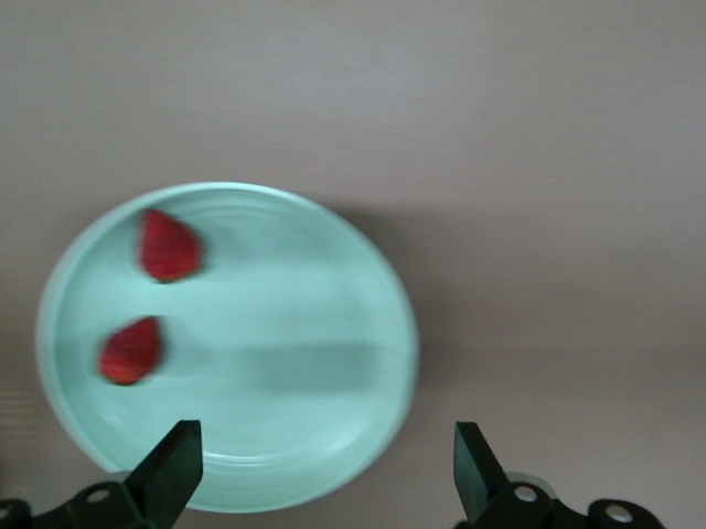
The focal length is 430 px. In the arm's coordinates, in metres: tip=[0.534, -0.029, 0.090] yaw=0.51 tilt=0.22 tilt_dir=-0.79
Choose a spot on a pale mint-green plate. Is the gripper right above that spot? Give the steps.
Pale mint-green plate: at (290, 336)
Where the gripper would land: (329, 329)
Error right in the picture: about -0.023 m
Error up in the picture: about -0.003 m
Picture right, in the arm's axes = (cos(yaw), sin(yaw)) = (cos(0.51), sin(0.51)) = (0.873, 0.488)
Picture up, in the arm's axes = (-sin(yaw), cos(yaw)) = (-0.488, 0.873)
Move = error right * picture right + error up * picture up = -0.023 * (0.873, 0.488) + (-0.003) * (-0.488, 0.873) = (-0.019, -0.014) m
Target = tip + move = (0.534, -0.029) + (-0.019, -0.014) = (0.515, -0.043) m
Distance to move = sqrt((-0.019)^2 + (-0.014)^2) = 0.024 m
Lined up (within 0.02 m)? 0.024 >= 0.02, so no
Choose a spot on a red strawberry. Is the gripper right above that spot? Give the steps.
Red strawberry: at (130, 352)
Where the gripper would land: (329, 329)
Error right in the picture: about -0.104 m
Error up in the picture: about 0.002 m
Picture right, in the arm's axes = (cos(yaw), sin(yaw)) = (cos(0.51), sin(0.51)) = (0.873, 0.488)
Picture up, in the arm's axes = (-sin(yaw), cos(yaw)) = (-0.488, 0.873)
Move = error right * picture right + error up * picture up = -0.104 * (0.873, 0.488) + 0.002 * (-0.488, 0.873) = (-0.092, -0.049) m
Target = tip + move = (0.534, -0.029) + (-0.092, -0.049) = (0.442, -0.078) m
Distance to move = sqrt((-0.092)^2 + (-0.049)^2) = 0.104 m
Lined up (within 0.02 m)? 0.104 >= 0.02, so no
